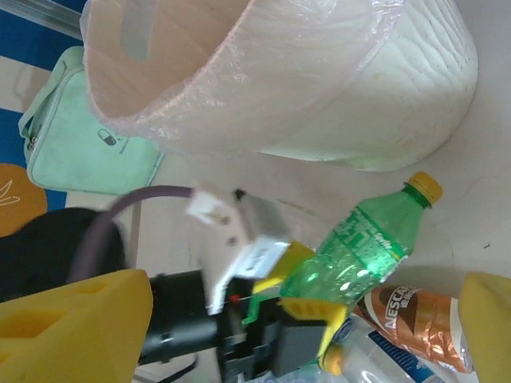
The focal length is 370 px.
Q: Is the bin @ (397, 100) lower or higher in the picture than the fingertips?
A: Higher.
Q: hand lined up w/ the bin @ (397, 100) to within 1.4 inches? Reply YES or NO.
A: NO.
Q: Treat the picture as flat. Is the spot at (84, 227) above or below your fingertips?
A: Above.
